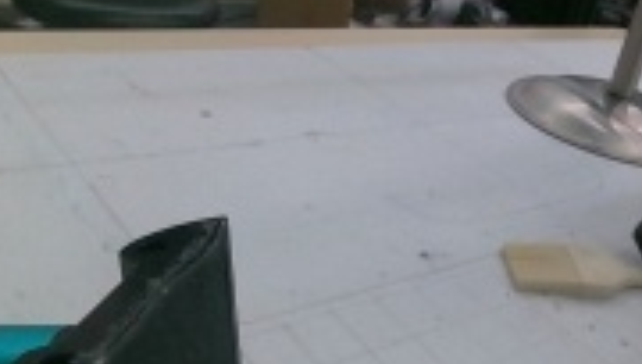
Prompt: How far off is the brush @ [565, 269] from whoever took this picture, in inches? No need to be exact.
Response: It's 13in away.

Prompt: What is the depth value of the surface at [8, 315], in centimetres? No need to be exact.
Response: Roughly 26cm.

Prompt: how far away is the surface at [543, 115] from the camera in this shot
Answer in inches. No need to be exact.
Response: Looks like 19in.

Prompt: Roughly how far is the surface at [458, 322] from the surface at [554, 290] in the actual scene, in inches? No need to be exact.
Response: It comes to 2in.

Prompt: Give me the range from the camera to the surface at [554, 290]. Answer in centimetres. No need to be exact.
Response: 31cm, roughly.

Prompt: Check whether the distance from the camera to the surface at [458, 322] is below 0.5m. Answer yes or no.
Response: yes

